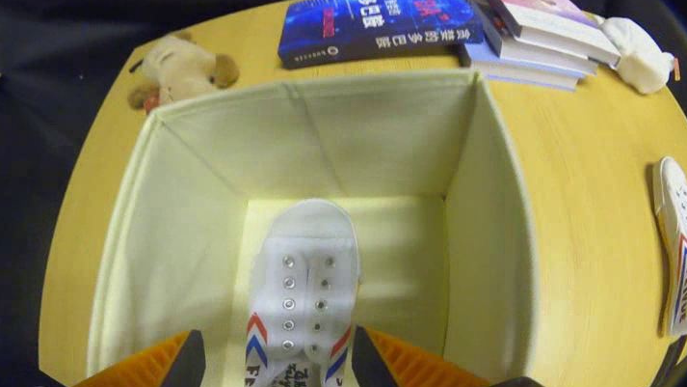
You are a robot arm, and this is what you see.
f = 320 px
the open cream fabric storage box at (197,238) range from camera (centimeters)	21.8
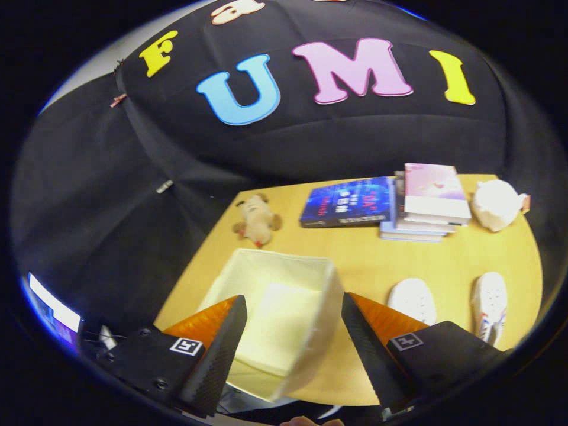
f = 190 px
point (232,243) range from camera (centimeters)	68.8
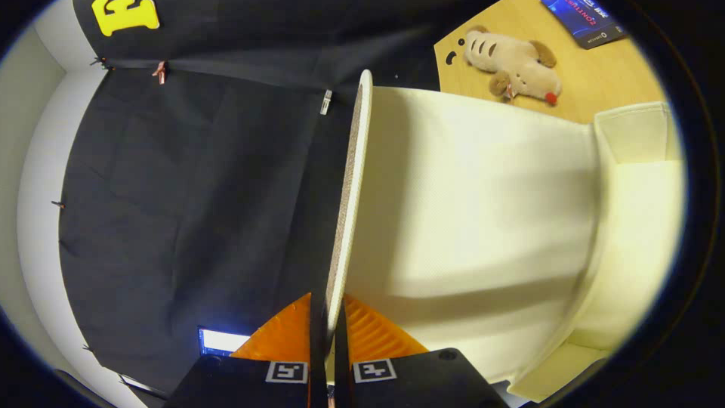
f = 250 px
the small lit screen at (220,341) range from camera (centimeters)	60.0
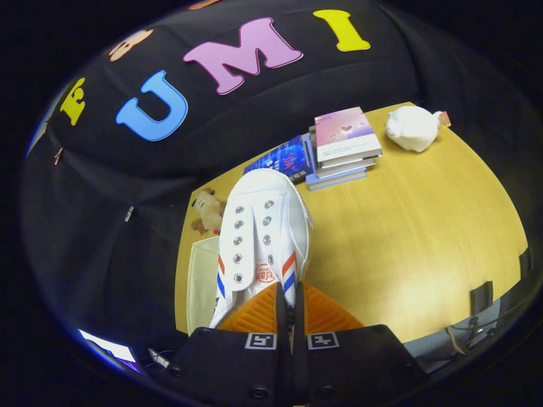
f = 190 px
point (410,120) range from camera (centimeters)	32.7
